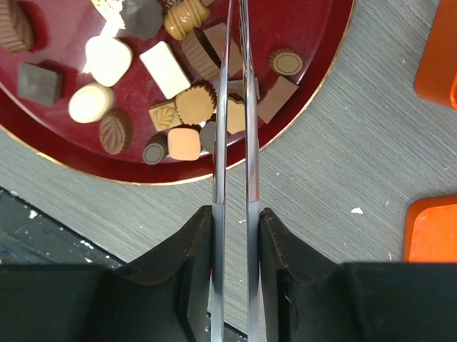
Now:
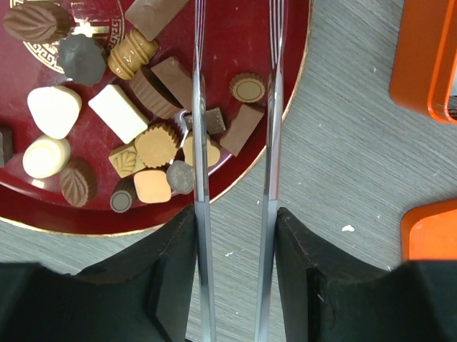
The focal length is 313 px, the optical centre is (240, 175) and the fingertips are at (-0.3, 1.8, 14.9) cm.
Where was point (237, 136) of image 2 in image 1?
[270, 105]
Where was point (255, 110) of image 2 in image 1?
[291, 82]
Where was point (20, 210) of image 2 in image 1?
[57, 150]
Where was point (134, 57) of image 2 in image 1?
[190, 18]
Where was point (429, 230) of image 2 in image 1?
[432, 222]
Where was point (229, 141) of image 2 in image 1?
[263, 108]
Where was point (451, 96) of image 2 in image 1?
out of view
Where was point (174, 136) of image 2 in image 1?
[213, 97]
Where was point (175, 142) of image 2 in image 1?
[213, 103]
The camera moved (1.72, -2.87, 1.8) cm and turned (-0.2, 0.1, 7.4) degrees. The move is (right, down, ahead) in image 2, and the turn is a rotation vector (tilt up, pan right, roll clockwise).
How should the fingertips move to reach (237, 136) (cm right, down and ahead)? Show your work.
Match in image 1: (270, 105)
Lens distortion: small
Corrected for the turn = (270, 105) rotated by (0.2, -0.1, -7.4) degrees = (260, 101)
Shift in y = 101 - 136 = -35 px
Pixels from centre = 101 - 175 = -74 px
Depth = (focal length * move down - pixels from centre * move ahead) / shift = (313 * (-2.87) - (-74) * 1.8) / (-35) = (-898.31 - (-133.2)) / (-35) = -765.11 / (-35) = 21.9 cm
Right of the camera = (x - centre x) * depth / focal length = (237 - 240) * 21.9 / 313 = -0.2 cm
Down from the camera = (y - centre y) * depth / focal length = (136 - 175) * 21.9 / 313 = -2.7 cm
Offset = (right, down, depth) - fingertips = (-0.2, -2.7, 21.9) - (-0.3, 1.8, 14.9) = (0.1, -4.5, 7.0) cm
Between the fingers? no
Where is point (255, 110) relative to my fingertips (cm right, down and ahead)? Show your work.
Match in image 1: (291, 82)
Lens distortion: small
Corrected for the turn = (291, 82) rotated by (0.2, -0.1, -7.4) degrees = (278, 75)
Shift in y = 75 - 110 = -35 px
Pixels from centre = 75 - 175 = -100 px
Depth = (focal length * move down - pixels from centre * move ahead) / shift = (313 * (-2.87) - (-100) * 1.8) / (-35) = (-898.31 - (-180)) / (-35) = -718.31 / (-35) = 20.5 cm
Right of the camera = (x - centre x) * depth / focal length = (255 - 240) * 20.5 / 313 = 1.0 cm
Down from the camera = (y - centre y) * depth / focal length = (110 - 175) * 20.5 / 313 = -4.3 cm
Offset = (right, down, depth) - fingertips = (1.0, -4.3, 20.5) - (-0.3, 1.8, 14.9) = (1.3, -6.1, 5.6) cm
Between the fingers? no
